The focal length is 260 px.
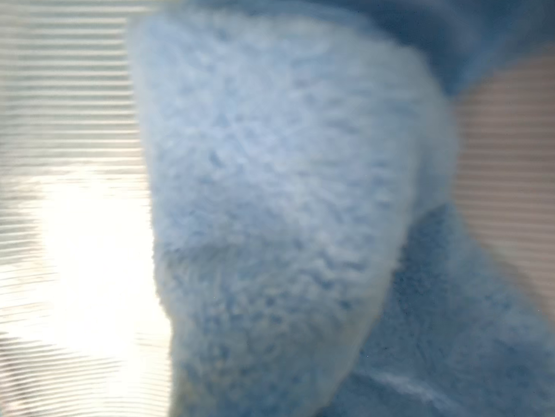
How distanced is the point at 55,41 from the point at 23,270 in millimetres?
97

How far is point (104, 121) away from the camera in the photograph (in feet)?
0.298

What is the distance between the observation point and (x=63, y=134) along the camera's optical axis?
0.093 m

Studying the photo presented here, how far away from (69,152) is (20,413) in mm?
154

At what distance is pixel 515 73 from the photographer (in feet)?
0.268

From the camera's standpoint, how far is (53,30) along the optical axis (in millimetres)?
85

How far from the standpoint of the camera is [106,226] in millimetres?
100

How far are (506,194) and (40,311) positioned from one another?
0.197 m

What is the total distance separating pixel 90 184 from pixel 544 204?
0.158 metres

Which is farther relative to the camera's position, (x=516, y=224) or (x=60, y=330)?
(x=60, y=330)

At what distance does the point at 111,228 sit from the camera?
100 mm

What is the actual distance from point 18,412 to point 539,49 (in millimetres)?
276

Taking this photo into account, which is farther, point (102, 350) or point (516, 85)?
point (102, 350)

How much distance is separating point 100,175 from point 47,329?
85 millimetres

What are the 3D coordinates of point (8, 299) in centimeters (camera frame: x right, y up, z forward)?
(-13.6, -4.3, 11.4)

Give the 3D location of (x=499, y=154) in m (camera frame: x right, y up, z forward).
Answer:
(0.067, 0.015, 0.087)

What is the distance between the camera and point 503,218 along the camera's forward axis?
0.297ft

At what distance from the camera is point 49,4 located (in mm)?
84

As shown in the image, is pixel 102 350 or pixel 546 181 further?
pixel 102 350

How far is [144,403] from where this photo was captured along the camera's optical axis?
11.9 centimetres

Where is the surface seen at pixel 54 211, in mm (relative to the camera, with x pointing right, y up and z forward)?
(-97, -1, 101)
